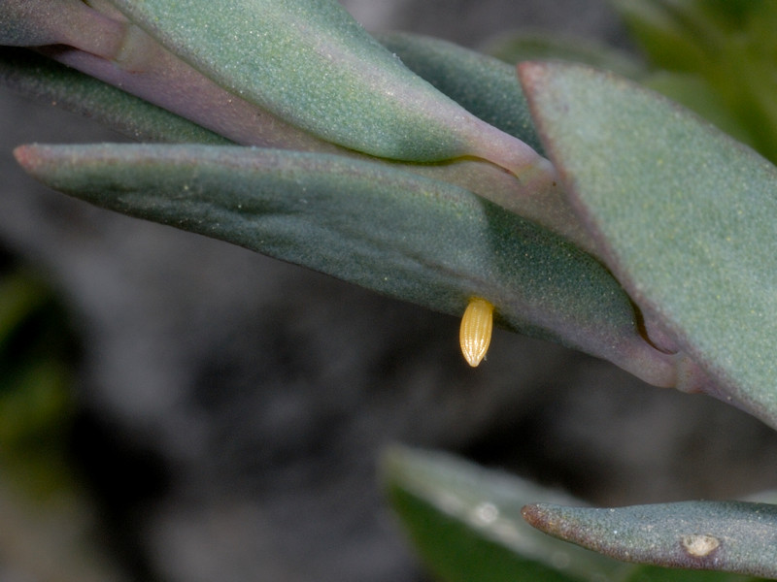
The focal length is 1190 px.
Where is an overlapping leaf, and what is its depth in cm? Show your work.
Pixel: (366, 232)
Endpoints: (21, 149), (662, 358)
Span in the image = √((662 − 21)² + (358 − 149)²) = 674 px
True span ≈ 1.2 cm
Distance from the camera = focal length × true span / span in the image = 1190 × 1.2 / 674 = 2.1 cm
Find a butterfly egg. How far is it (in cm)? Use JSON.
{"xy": [476, 330], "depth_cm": 2.3}
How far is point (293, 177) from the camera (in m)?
0.02
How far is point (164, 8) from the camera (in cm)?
2.1
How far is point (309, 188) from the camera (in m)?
0.02
